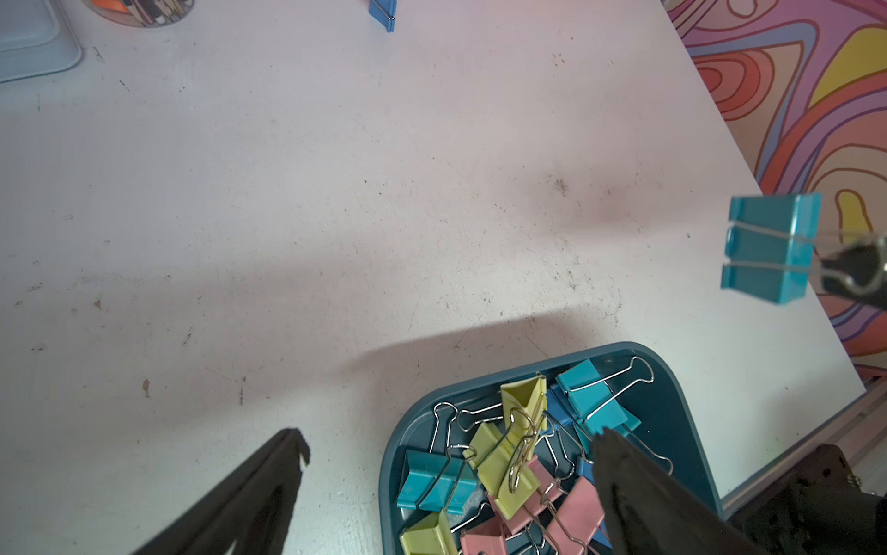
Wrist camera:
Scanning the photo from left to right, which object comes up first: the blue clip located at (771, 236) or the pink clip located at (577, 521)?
The pink clip
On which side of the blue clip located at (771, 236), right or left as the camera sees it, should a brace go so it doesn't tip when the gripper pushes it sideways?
Right
